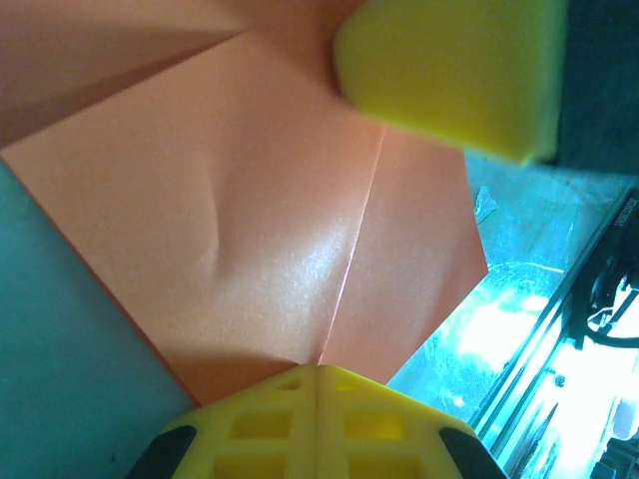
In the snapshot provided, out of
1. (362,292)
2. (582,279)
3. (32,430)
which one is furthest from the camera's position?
(582,279)

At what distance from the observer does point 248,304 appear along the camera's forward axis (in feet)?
0.245

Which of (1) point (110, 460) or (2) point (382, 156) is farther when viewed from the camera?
(2) point (382, 156)

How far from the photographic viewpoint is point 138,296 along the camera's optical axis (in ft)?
0.198

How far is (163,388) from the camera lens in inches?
2.68

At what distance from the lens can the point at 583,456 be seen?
485mm

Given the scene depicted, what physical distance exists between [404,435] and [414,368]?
0.227 ft

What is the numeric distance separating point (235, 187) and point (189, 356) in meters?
0.031

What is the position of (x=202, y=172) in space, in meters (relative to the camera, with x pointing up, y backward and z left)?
(0.011, -0.062, 0.018)

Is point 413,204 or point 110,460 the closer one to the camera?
point 110,460

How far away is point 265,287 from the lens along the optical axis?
0.077 m

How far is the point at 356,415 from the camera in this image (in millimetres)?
71

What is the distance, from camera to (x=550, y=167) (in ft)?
0.198

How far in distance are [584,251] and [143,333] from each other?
28.5cm

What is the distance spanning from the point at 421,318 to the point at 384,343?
0.061 ft

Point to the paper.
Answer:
(250, 200)

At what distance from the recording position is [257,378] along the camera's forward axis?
0.081 meters

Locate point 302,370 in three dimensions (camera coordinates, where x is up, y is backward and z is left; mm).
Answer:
(-28, -86, 2)
